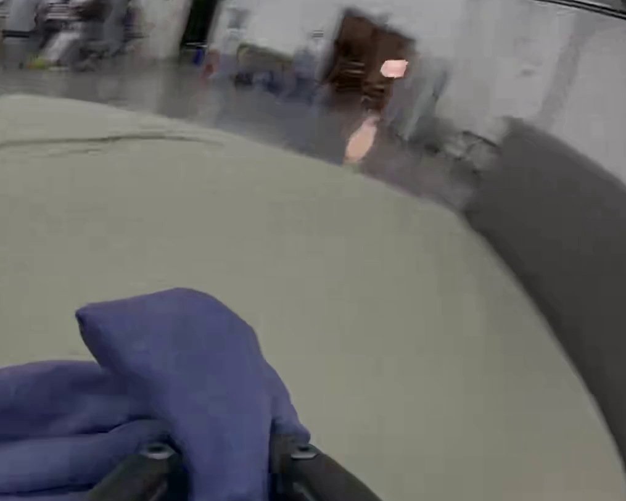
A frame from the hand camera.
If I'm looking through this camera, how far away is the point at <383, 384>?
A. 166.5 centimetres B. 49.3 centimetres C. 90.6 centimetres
B.
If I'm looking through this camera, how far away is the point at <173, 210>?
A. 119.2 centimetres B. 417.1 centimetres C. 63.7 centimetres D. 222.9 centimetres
C.
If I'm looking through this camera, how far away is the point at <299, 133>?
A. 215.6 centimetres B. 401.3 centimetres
B.
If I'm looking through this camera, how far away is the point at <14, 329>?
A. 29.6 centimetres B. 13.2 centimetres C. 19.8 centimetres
A.
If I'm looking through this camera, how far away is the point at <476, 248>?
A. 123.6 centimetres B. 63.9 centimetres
A.
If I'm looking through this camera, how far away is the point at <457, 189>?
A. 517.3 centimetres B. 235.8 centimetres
A.
